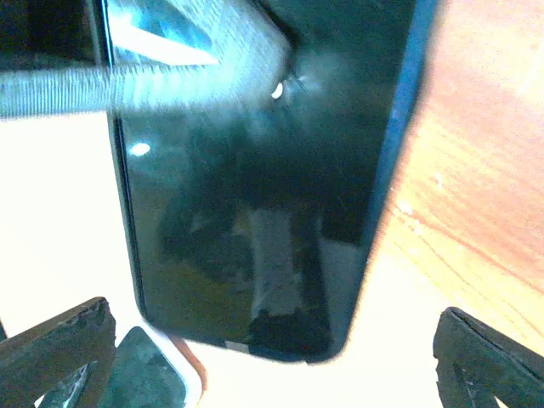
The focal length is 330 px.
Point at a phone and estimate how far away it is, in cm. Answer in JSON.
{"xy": [252, 207], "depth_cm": 9.1}
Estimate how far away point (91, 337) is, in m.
0.08
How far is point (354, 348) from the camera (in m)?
0.20
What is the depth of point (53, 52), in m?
0.09
